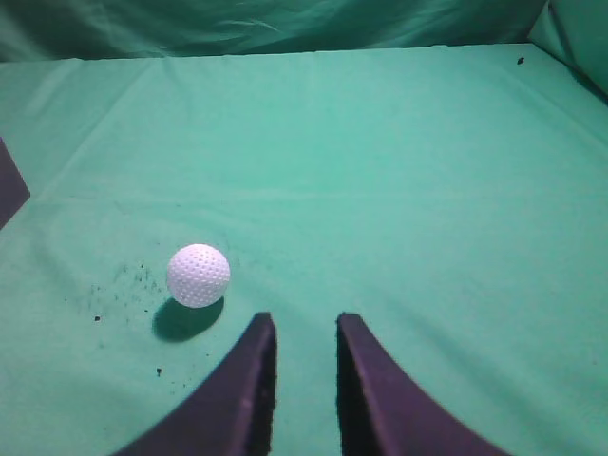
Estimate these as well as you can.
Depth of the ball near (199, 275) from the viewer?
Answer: It's 27.4 cm away.
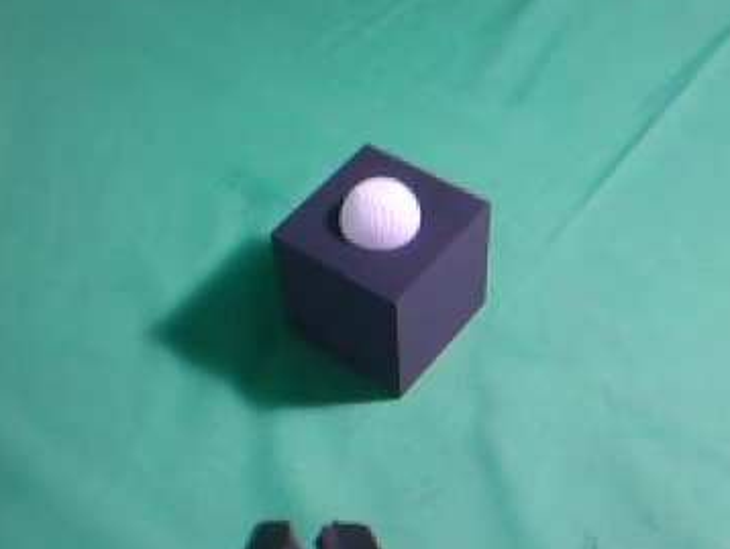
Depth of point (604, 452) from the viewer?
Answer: It's 49.8 cm away.
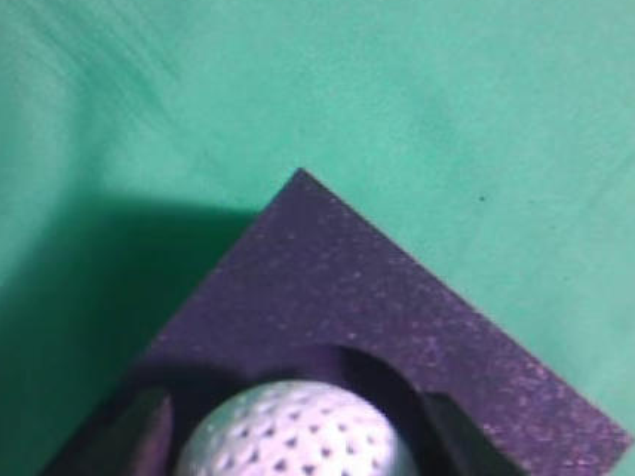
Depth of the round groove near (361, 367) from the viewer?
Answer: It's 14.1 cm away.
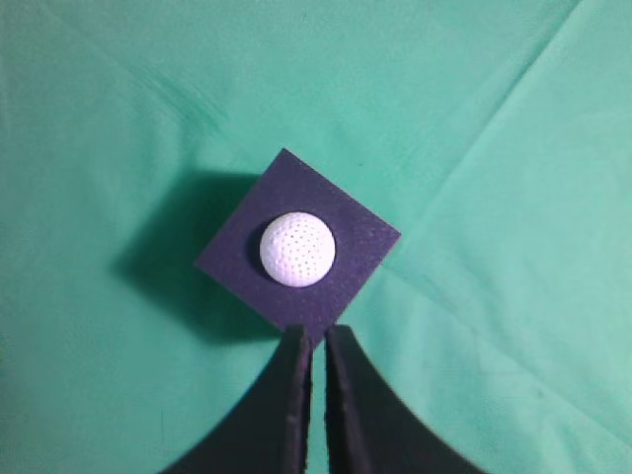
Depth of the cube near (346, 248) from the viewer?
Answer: It's 25.7 cm away.
